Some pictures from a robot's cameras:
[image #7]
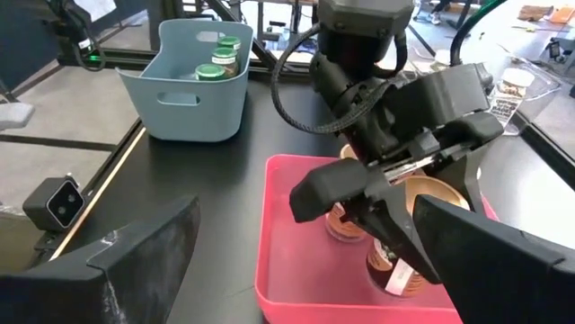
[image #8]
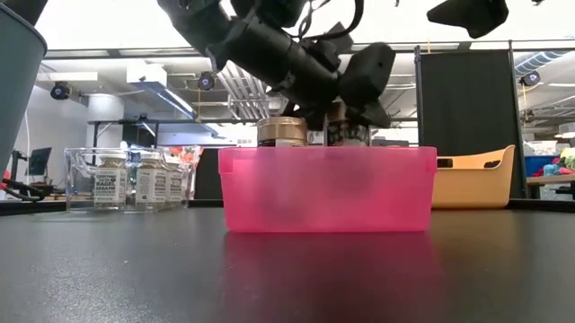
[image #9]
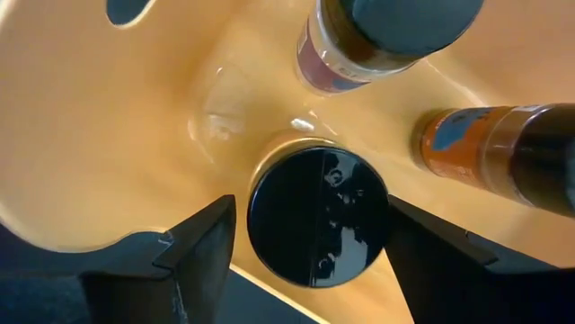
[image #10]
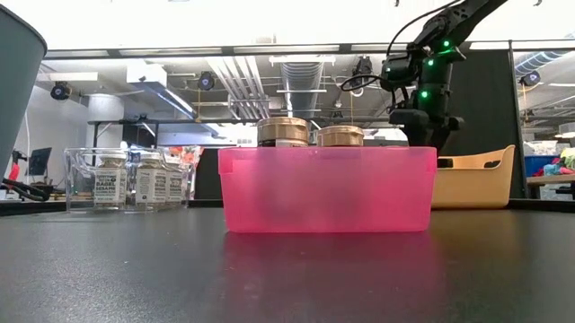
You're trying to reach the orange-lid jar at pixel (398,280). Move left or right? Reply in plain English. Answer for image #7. right
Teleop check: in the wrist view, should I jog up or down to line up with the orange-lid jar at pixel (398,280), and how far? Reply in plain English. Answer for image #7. Shift 0.134 m down to line up.
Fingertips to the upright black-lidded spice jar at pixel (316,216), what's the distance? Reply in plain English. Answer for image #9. It measures 0.013 m.
